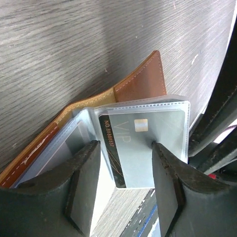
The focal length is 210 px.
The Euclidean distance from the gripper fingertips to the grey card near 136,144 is 0.9 cm.
